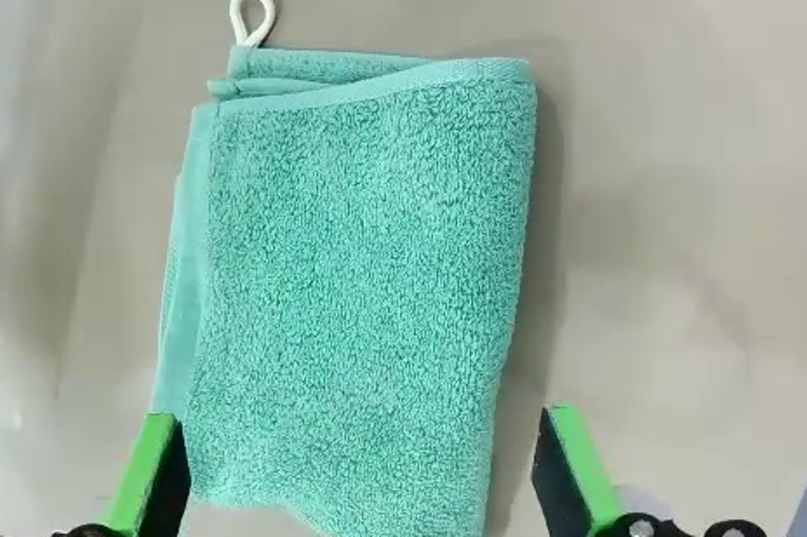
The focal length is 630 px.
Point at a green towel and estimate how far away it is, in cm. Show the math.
Pixel: (346, 258)
Endpoints: (312, 526), (369, 55)
Apparent span = sqrt((369 - 312)^2 + (526 - 55)^2) = 474 px
True span: about 19.3 cm
Distance from the camera = focal length * true span / apparent span = 630 * 19.3 / 474 = 25.7 cm
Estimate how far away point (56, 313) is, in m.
0.42
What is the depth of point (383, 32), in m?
0.25
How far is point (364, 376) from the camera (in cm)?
23.1
